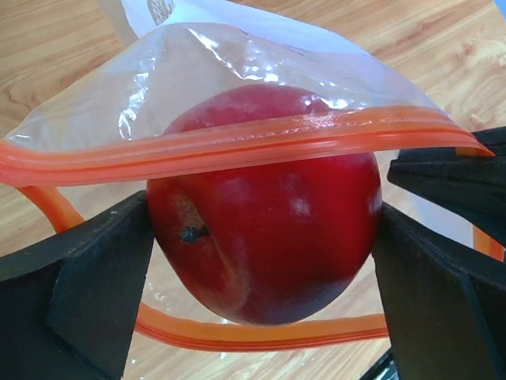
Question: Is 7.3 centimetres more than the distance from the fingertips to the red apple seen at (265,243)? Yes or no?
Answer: Yes.

